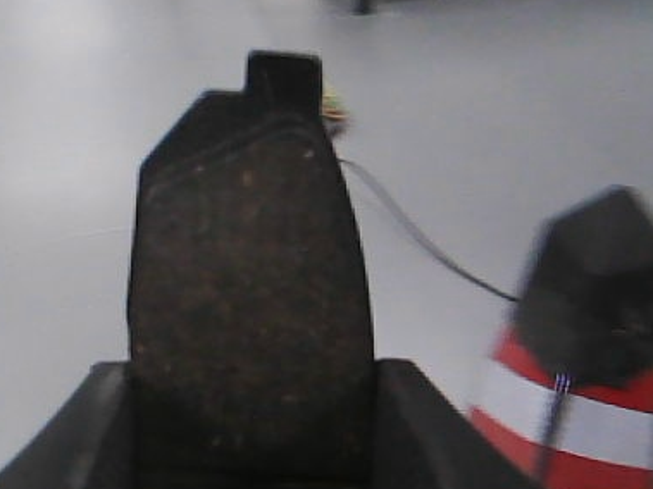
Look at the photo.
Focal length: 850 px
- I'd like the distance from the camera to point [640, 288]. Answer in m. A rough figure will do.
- about 0.8 meters
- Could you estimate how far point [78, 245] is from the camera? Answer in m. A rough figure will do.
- about 1.8 meters
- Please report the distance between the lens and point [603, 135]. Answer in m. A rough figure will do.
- about 2.1 meters
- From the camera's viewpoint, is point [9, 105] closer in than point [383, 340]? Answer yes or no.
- no
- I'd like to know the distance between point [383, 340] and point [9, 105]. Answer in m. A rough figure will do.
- about 1.3 meters
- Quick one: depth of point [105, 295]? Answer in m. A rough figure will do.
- about 1.7 meters
